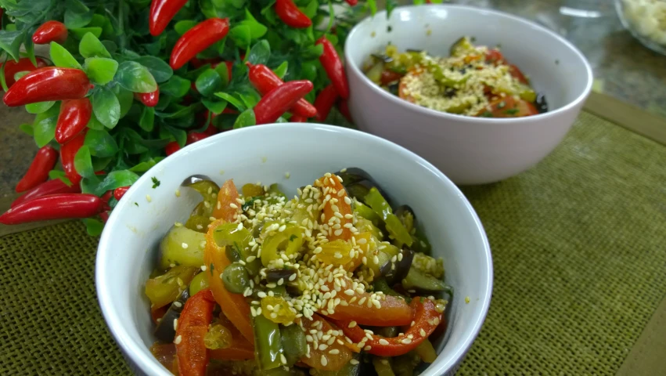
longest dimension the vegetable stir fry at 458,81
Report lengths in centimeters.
10.7
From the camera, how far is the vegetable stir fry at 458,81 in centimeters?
37.5
